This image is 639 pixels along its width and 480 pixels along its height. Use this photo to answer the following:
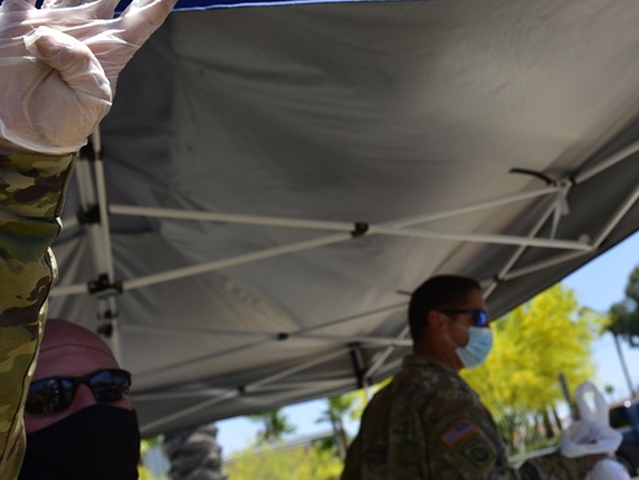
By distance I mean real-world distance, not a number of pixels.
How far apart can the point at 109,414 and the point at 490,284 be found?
3379mm

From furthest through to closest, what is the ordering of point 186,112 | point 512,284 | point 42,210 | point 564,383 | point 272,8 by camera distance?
point 564,383, point 512,284, point 186,112, point 272,8, point 42,210

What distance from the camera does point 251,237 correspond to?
12.8ft

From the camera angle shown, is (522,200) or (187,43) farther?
(522,200)

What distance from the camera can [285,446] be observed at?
125 ft

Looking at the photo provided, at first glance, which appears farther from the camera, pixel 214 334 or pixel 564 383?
pixel 564 383

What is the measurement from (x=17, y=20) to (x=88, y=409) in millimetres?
787

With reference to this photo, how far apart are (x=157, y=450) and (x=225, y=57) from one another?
41.2 metres

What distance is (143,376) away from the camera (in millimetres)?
5470

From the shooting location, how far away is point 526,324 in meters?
23.0

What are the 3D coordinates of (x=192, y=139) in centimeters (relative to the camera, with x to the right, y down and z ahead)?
(-42, -34, 317)

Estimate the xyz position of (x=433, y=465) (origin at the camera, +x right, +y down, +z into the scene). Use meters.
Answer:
(0.34, 0.67, 2.74)

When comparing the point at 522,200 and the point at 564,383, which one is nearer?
the point at 522,200

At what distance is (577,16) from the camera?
8.60 feet

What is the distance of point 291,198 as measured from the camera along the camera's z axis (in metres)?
3.56

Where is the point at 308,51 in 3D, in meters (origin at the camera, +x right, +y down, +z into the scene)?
(-0.03, -0.54, 2.67)

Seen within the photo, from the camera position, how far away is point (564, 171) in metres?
3.69

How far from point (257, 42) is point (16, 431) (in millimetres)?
1664

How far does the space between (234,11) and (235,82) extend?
38 cm

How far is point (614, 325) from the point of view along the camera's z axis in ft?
198

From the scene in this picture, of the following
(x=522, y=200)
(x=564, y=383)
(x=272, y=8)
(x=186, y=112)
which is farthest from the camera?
(x=564, y=383)

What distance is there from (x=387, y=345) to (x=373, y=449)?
2.62 meters

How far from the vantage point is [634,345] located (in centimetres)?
5849
